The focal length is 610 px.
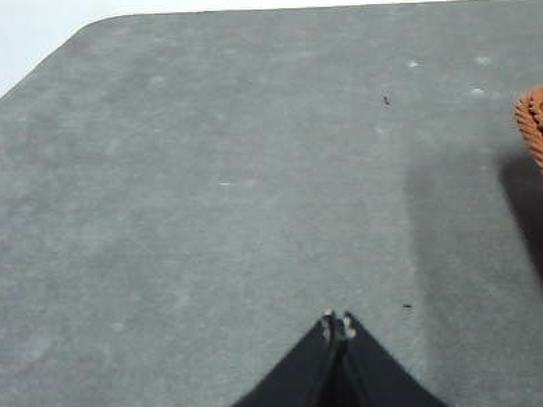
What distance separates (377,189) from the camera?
0.390m

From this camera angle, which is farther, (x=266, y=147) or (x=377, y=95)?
(x=377, y=95)

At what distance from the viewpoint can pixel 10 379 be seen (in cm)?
29.1

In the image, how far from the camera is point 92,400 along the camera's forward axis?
0.274 meters

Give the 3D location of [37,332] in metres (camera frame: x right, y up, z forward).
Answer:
(-0.114, -0.063, 0.315)

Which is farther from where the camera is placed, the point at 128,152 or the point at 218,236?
the point at 128,152

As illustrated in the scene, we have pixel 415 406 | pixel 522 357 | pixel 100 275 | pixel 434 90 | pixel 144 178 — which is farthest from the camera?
pixel 434 90

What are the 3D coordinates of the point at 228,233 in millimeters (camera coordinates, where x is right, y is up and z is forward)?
(-25, -18, 365)

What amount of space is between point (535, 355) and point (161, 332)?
0.175 metres

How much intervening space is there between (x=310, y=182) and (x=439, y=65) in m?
0.228

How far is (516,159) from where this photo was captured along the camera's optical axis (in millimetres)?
400

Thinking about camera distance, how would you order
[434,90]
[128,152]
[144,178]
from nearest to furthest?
1. [144,178]
2. [128,152]
3. [434,90]

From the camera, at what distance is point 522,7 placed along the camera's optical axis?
0.672 meters

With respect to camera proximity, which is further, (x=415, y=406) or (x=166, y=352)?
(x=166, y=352)

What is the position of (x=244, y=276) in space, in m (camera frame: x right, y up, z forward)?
(-0.014, -0.039, 0.331)

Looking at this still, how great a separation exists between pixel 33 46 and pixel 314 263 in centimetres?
59.9

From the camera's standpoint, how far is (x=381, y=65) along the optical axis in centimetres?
56.7

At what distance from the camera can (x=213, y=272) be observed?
1.103 ft

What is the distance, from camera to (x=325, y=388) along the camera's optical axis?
10.4 cm

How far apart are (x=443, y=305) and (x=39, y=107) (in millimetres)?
407

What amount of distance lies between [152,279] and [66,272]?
0.164 ft

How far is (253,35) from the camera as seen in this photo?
0.672 meters

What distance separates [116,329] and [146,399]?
0.049 meters
